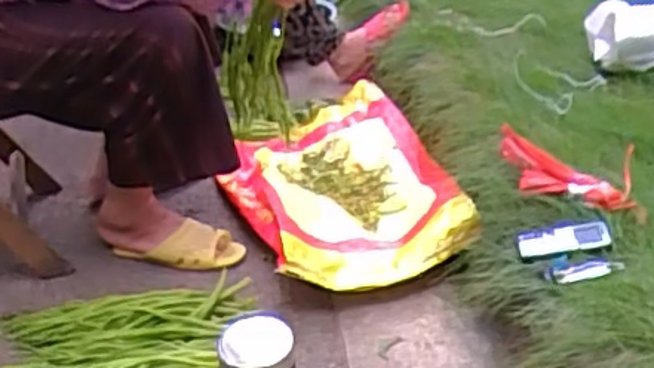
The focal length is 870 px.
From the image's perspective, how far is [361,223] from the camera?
5.006ft

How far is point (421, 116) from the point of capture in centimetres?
162.6

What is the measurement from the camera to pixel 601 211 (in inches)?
49.87

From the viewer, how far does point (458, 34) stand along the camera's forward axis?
187.3 centimetres

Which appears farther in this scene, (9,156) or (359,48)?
(359,48)

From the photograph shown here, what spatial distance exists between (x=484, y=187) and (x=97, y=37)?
61.0 cm

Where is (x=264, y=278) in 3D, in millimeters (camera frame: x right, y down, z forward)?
(-99, 151, 1381)

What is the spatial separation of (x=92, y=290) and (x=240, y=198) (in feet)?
1.041

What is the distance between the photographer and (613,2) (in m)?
1.737

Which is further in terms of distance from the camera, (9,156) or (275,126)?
(275,126)

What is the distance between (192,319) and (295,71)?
99.0 centimetres

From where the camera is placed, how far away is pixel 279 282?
1365 millimetres

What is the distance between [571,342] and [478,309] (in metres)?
0.272

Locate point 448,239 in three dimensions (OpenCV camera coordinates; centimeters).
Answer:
(19.0, 8.7, 135.5)

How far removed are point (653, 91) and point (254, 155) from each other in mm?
786

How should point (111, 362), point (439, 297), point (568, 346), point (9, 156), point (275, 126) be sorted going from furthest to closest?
1. point (275, 126)
2. point (9, 156)
3. point (439, 297)
4. point (111, 362)
5. point (568, 346)

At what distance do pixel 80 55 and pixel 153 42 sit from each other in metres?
0.101

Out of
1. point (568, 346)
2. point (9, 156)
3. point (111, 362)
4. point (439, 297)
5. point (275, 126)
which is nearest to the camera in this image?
point (568, 346)

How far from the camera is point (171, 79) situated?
4.017 ft

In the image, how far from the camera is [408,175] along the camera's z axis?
1.585 metres

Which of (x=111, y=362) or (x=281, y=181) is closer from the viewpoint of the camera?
(x=111, y=362)

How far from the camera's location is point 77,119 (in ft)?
4.132

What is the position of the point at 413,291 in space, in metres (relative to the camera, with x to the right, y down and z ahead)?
(0.136, 0.170, 1.364)
